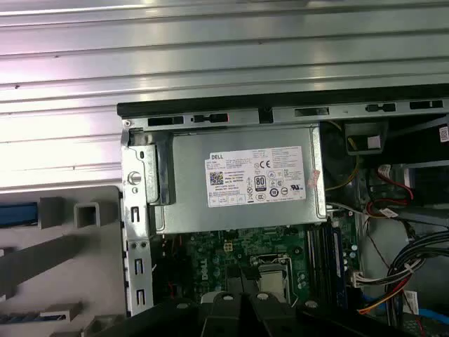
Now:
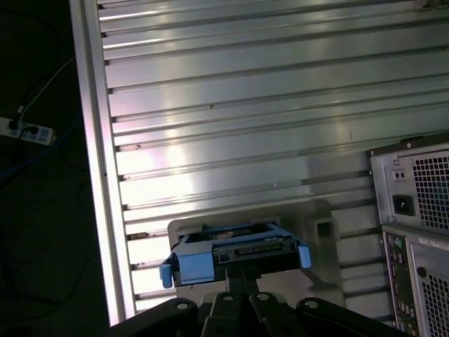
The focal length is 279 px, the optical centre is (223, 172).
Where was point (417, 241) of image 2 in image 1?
hidden
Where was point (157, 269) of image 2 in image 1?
out of view
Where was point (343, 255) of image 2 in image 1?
hidden
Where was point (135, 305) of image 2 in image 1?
out of view
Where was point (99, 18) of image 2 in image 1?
out of view
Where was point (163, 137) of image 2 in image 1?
out of view
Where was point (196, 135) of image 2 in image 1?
out of view
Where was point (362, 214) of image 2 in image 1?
hidden
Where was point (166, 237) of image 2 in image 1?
out of view
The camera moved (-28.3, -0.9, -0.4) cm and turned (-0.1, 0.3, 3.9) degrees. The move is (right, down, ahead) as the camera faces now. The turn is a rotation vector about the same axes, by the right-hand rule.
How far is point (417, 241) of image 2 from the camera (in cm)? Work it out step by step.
Match in image 1: hidden, so can't triangulate
Estimated depth ≈ 30.1 cm
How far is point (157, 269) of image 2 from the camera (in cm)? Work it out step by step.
Match in image 1: out of view, so can't triangulate
Estimated depth ≈ 37.0 cm
